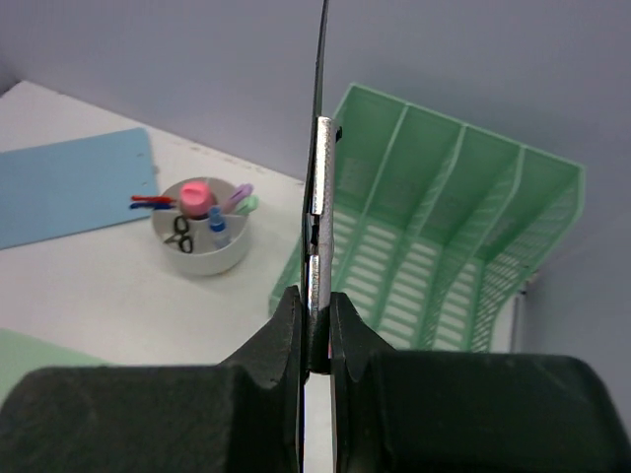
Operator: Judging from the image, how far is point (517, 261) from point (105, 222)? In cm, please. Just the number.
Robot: 68
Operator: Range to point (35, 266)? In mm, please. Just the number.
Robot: 623
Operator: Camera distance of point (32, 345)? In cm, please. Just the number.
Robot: 56
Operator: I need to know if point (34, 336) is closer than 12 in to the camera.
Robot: no
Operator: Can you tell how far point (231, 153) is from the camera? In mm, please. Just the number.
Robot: 784
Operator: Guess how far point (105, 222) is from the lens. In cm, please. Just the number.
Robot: 67
